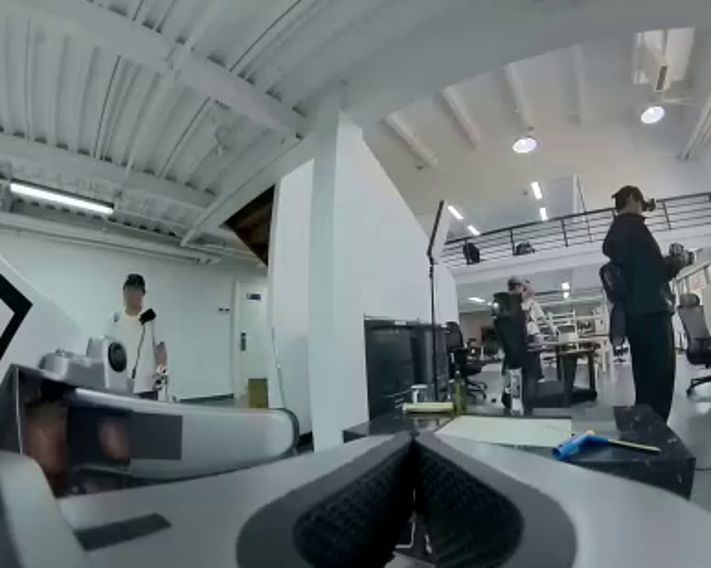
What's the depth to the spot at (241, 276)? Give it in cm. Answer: 501.8
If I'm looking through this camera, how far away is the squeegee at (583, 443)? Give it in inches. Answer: 18.7
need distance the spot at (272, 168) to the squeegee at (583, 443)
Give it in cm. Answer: 272.2
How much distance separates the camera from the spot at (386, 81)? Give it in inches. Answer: 62.6
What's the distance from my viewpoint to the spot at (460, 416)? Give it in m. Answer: 0.980
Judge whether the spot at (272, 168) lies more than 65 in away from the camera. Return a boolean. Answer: true
